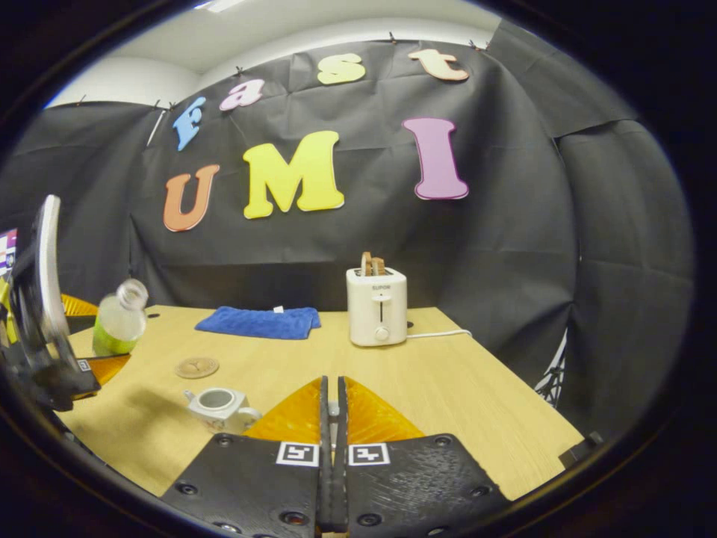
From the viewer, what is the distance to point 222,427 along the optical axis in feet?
0.581

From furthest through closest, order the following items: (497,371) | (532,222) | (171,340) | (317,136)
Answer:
(317,136) > (532,222) > (171,340) > (497,371)

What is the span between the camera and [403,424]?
0.273ft

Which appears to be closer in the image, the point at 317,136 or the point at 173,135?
the point at 317,136

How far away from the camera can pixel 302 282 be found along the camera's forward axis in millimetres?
786

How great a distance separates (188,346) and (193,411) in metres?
0.384

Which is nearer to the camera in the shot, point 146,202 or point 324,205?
point 324,205

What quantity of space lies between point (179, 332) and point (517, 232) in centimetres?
107.1

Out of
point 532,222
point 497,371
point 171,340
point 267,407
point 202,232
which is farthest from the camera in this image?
point 202,232

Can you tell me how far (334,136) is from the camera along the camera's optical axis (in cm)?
70.7

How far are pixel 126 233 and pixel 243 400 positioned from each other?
4.356 ft

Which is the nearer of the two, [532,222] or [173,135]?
[532,222]

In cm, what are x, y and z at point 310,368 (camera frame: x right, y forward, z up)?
(-8.6, 41.6, -20.9)

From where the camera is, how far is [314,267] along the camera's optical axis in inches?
30.34

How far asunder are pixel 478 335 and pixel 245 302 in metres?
0.828

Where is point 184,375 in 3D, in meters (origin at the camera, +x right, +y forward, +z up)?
(-0.316, 0.325, -0.216)

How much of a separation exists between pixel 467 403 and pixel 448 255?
517 mm

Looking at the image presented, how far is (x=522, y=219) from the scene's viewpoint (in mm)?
618

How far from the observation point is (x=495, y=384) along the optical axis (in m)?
0.309

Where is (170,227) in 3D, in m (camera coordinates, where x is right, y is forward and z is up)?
(-0.836, 0.861, 0.243)

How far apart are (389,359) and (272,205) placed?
659mm

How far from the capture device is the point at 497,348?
68.3 cm

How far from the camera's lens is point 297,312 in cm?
74.5
